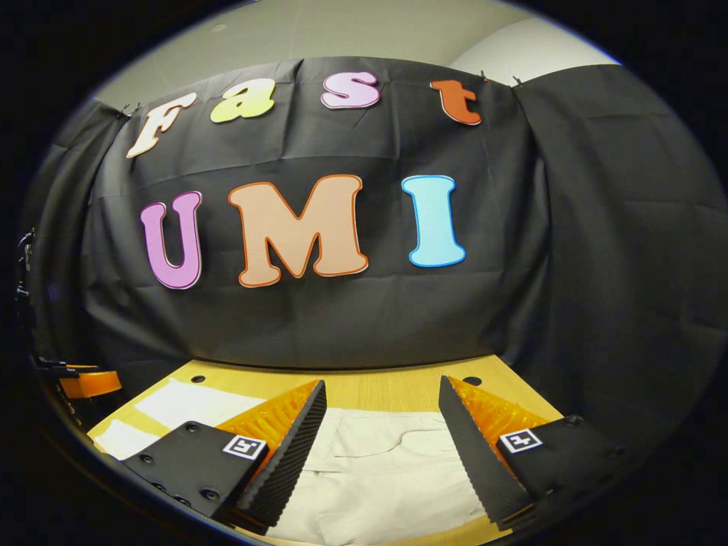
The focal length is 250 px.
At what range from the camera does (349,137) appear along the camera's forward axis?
514 mm

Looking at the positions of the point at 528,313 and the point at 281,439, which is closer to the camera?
the point at 281,439

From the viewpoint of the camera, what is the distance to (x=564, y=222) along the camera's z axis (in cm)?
53.1

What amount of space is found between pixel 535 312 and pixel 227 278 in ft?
2.920

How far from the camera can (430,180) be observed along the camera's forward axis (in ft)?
1.754

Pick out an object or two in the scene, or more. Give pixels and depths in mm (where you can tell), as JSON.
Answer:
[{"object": "legs", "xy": [359, 491]}, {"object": "waist", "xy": [386, 447], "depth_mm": 329}]

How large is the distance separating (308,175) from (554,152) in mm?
745

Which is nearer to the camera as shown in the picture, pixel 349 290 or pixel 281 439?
pixel 281 439

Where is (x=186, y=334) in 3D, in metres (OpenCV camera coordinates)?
(-0.541, 0.204, 0.566)

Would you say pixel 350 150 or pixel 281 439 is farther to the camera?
pixel 350 150

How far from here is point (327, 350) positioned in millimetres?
603

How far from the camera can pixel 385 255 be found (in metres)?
0.550

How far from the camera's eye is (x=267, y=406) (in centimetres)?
10.4

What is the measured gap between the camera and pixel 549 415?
30.9 cm

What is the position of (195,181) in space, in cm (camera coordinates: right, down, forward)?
(-44.0, -26.8, 47.3)

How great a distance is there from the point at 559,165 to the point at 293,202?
2.576 ft

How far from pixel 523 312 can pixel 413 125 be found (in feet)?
2.281

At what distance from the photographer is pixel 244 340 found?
58.7 cm
